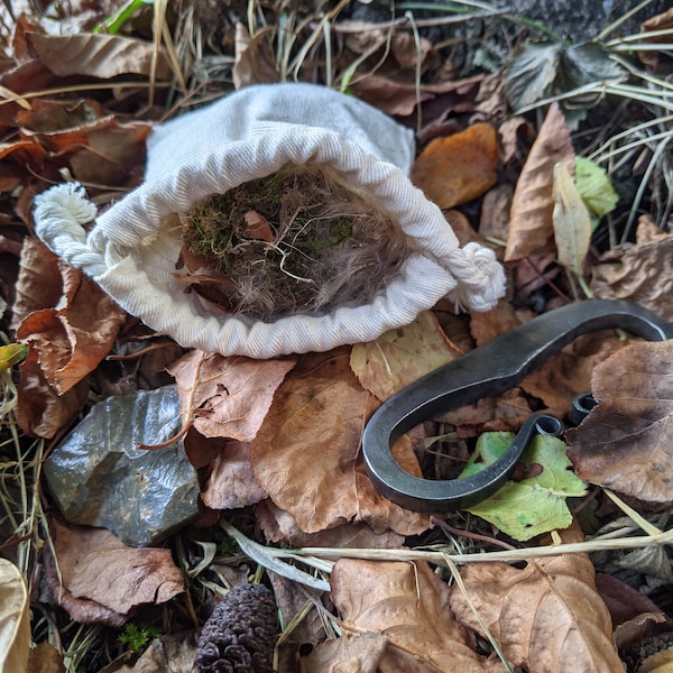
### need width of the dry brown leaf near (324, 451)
41 millimetres.

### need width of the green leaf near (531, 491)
28 millimetres.

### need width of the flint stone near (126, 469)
35 millimetres.

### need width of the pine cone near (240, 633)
15 millimetres.

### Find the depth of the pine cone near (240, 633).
188 millimetres.

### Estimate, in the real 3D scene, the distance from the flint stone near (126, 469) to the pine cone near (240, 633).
51 millimetres.

